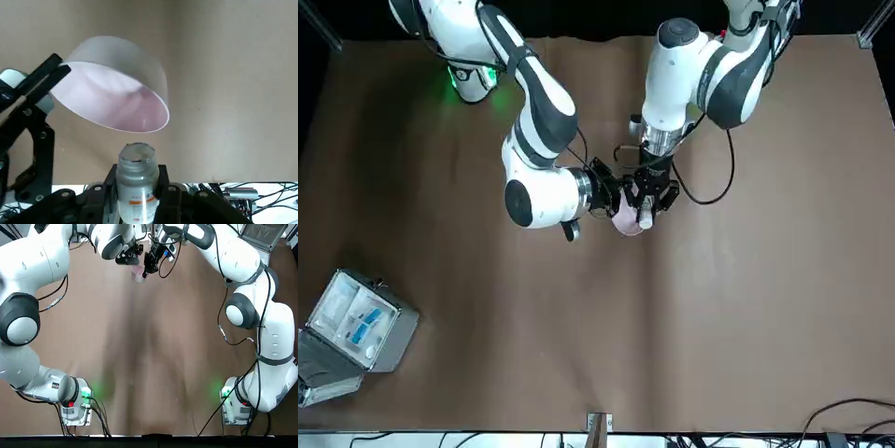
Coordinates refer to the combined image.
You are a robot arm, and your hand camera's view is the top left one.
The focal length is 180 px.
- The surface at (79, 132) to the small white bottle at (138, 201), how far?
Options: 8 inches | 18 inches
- 18 inches
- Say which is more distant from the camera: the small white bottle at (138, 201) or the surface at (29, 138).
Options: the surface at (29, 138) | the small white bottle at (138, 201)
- the surface at (29, 138)
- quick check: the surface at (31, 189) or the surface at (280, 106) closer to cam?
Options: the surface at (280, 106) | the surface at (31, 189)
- the surface at (31, 189)
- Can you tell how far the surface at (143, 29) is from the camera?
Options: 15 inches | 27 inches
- 15 inches
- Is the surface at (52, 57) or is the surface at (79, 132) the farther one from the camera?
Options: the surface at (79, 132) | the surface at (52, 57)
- the surface at (79, 132)
